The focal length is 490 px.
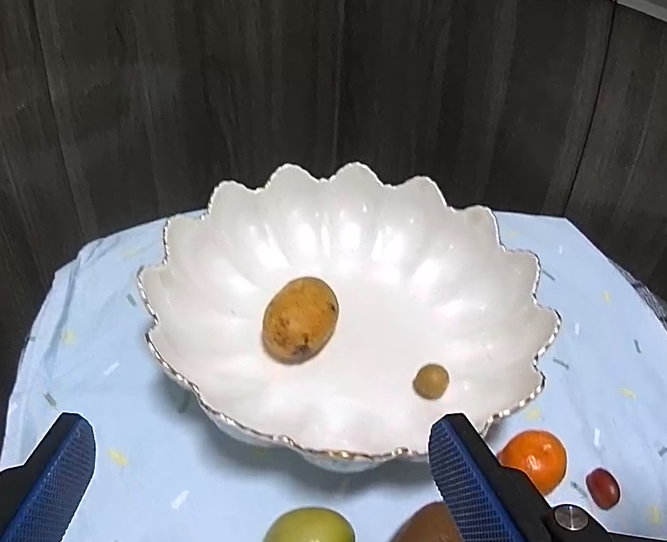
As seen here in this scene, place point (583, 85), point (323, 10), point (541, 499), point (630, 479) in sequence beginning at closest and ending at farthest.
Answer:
point (541, 499)
point (630, 479)
point (583, 85)
point (323, 10)

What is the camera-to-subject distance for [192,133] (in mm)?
560

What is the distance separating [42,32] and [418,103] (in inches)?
18.79

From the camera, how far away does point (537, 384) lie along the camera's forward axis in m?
0.258

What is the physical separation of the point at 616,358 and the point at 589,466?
117 millimetres

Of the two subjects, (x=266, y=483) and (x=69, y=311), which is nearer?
(x=266, y=483)

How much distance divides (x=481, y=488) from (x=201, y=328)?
0.891ft

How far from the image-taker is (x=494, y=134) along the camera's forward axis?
0.582 metres

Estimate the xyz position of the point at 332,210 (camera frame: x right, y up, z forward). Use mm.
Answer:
(-1, 53, 425)

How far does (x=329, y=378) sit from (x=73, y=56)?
38.6 centimetres

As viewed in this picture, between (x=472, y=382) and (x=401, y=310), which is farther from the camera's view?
(x=401, y=310)

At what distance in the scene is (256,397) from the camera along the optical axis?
30.1 cm

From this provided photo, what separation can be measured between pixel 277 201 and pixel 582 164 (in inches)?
14.39

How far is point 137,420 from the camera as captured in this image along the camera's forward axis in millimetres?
284

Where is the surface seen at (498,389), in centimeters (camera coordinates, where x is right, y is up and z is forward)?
(10.7, -7.4, 29.4)

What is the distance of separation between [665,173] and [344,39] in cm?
47.7

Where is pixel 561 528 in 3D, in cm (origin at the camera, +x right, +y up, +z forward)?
(4.2, -4.4, 7.1)

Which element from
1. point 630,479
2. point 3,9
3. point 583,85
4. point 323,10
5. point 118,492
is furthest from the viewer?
point 323,10

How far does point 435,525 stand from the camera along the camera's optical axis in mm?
211

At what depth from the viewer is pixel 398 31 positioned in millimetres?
602

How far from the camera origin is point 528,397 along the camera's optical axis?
252 millimetres

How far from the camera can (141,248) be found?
0.420 meters

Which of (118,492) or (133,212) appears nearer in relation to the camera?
(118,492)
